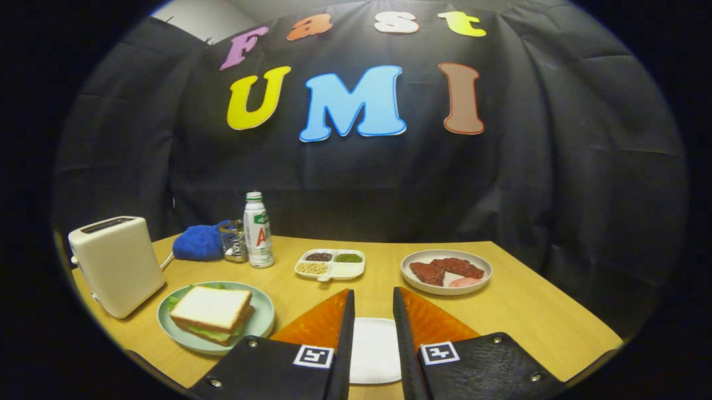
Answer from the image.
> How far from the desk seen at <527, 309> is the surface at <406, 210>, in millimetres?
My estimate is 491 mm.
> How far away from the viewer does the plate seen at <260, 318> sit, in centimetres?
It's about 26.0 cm away.
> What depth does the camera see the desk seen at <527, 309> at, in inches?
Around 9.7 in.
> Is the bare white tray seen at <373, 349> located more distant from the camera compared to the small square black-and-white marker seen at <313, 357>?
yes
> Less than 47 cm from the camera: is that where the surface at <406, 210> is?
no
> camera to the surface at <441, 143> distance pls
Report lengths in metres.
0.636 m.
